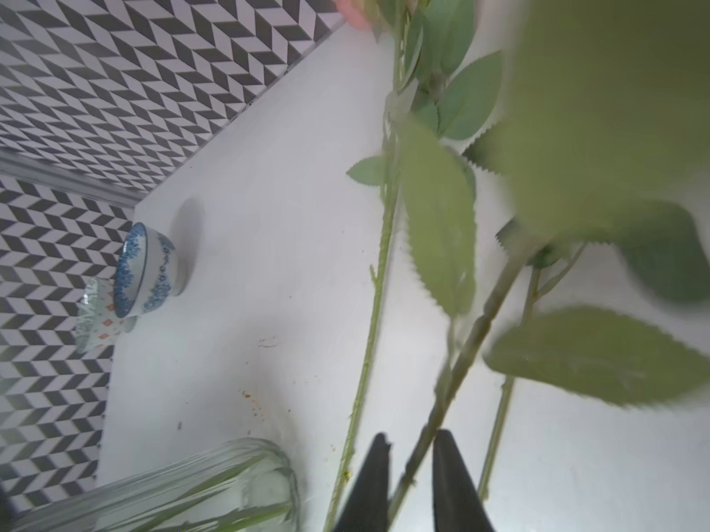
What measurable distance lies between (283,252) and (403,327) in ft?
0.517

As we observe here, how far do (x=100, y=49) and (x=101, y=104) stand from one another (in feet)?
0.320

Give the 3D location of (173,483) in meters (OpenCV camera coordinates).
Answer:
(-0.118, 0.134, 0.206)

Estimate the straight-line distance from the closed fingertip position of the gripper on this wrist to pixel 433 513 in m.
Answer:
0.035

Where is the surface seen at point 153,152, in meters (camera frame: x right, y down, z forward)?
(-0.329, -0.174, 0.534)

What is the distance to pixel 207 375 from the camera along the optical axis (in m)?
0.354

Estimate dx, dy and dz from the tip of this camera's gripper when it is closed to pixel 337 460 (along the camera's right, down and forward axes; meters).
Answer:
(-0.022, 0.078, 0.121)

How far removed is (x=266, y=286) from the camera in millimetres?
316

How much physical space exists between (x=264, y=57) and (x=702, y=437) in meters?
0.471

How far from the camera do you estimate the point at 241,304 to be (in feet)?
1.108

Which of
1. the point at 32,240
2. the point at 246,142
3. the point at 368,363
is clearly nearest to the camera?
the point at 368,363

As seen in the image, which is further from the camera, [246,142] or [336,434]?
[246,142]

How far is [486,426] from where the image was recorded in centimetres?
15.4

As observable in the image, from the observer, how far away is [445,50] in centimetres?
21.2

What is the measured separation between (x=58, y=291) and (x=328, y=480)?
63.7 centimetres

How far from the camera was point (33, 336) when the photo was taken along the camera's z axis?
560 millimetres

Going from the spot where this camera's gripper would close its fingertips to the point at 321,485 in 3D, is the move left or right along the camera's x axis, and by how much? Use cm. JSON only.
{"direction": "left", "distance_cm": 3.4}

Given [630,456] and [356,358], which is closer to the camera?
[630,456]

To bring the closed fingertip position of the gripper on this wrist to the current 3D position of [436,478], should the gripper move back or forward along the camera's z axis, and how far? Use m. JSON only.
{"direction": "back", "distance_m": 0.024}

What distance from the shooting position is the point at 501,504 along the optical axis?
144 mm

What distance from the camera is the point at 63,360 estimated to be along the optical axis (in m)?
0.580

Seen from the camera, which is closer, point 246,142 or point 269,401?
point 269,401

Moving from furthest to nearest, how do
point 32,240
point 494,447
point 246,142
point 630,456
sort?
point 32,240
point 246,142
point 494,447
point 630,456

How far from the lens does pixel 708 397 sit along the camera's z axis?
4.14 inches

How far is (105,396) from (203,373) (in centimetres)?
38.9

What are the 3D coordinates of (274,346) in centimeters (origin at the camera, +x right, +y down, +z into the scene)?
(-7.3, 7.1, 28.8)

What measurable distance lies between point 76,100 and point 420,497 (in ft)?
1.936
